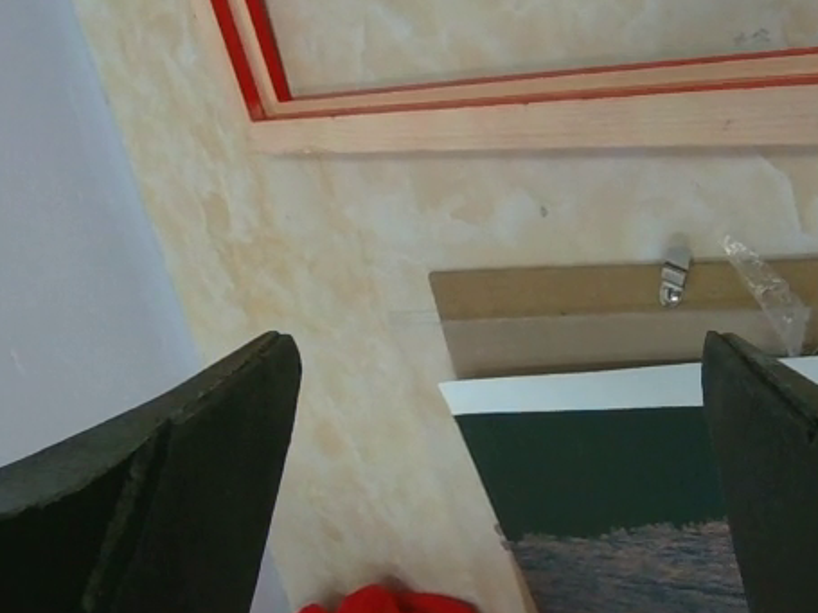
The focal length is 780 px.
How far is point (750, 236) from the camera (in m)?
0.23
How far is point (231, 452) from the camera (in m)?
0.11
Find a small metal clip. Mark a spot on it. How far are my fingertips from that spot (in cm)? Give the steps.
Where the fingertips would meet: pixel (498, 349), depth ~ 14.9 cm
Small metal clip: pixel (678, 256), depth ~ 25.1 cm
Ahead = object depth - fingertip depth = 25.1 - 14.9 = 10.2 cm
Right of the fingertips ~ 5.8 cm
Down from the fingertips ~ -1.7 cm
Total distance = sqrt(ahead**2 + right**2 + down**2) = sqrt(10.2**2 + 5.8**2 + (-1.7)**2) = 11.9 cm
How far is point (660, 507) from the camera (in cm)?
28.8
